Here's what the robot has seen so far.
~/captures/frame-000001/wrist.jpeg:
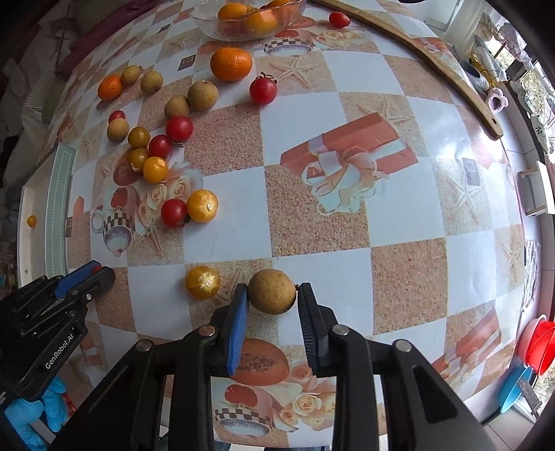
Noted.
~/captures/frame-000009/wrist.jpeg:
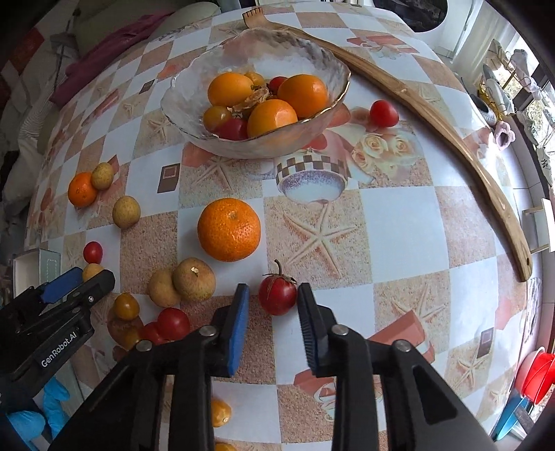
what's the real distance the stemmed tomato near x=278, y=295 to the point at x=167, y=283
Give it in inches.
2.7 inches
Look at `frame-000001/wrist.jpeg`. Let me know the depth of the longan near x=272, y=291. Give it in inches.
4.3 inches
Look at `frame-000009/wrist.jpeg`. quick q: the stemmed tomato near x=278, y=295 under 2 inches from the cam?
No
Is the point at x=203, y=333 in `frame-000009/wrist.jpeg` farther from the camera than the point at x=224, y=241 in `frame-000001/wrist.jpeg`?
No
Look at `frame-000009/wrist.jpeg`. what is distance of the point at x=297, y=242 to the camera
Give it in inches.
5.3 inches
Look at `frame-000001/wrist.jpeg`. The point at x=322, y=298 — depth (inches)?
5.2 inches
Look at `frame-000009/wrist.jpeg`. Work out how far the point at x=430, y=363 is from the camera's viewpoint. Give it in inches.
4.1 inches
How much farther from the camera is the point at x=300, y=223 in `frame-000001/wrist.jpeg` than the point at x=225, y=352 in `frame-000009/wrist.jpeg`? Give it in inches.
2.7 inches
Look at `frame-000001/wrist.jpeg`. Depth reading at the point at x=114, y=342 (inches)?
6.1 inches
